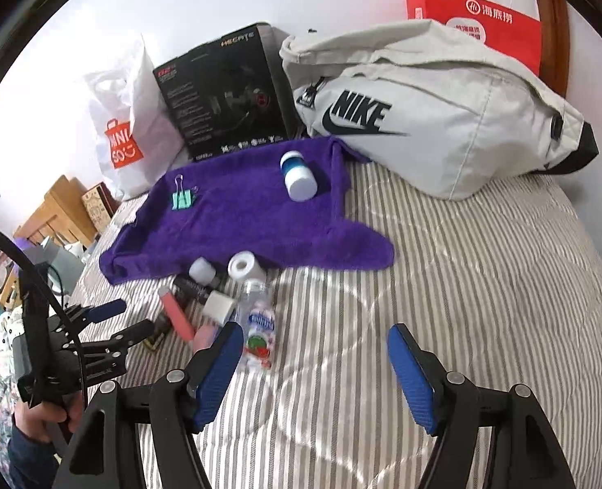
Question: How far from the camera would you say point [509, 247] is, in inches?
Answer: ~8.1 inches.

Question: Give an estimate of the distance between point [496, 212] and point [316, 458]. I need it in inches.
Answer: ~12.8 inches.

Question: Is it point [204, 136] or point [496, 212] that's closer to the camera?
Answer: Point [496, 212].

Question: Of point [242, 93] and point [316, 458], which is a longer way from the camera?
Answer: Point [242, 93].

Question: Which has the larger depth value, point [475, 379] or point [140, 348]?
Answer: Point [140, 348].

